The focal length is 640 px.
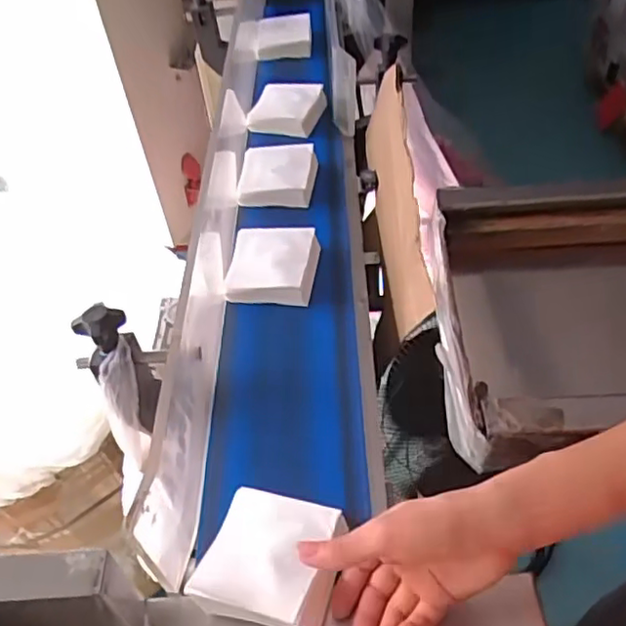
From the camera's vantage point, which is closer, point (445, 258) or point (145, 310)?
point (445, 258)

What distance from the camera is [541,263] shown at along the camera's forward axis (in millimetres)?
697

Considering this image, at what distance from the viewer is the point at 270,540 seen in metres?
0.478

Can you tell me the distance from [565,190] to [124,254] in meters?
1.639

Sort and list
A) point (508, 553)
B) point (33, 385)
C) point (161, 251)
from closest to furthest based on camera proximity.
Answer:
point (508, 553) < point (33, 385) < point (161, 251)

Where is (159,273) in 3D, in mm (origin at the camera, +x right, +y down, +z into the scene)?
(-523, -131, 2182)

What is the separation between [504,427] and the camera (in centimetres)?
47.0

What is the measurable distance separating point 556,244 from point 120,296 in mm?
1685

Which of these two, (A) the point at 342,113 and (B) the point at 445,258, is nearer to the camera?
(B) the point at 445,258

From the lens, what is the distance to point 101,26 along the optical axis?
5.092 feet

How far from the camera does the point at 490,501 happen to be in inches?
15.26

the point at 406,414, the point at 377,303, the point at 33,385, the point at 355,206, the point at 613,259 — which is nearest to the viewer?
the point at 613,259

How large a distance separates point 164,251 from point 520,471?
1881mm

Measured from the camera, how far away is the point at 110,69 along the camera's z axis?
63.72 inches

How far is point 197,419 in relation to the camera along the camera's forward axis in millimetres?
553

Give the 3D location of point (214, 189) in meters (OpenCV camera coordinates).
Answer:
(-0.125, -0.155, 0.820)

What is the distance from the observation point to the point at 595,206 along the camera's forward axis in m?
0.663

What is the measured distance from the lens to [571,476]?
38.9 cm

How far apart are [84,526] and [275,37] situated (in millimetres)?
905

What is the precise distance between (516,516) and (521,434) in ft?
0.304

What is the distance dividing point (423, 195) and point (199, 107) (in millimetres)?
849

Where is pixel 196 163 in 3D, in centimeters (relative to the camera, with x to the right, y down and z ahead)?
(-37.5, -47.8, 208.6)

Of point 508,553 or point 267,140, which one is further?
point 267,140
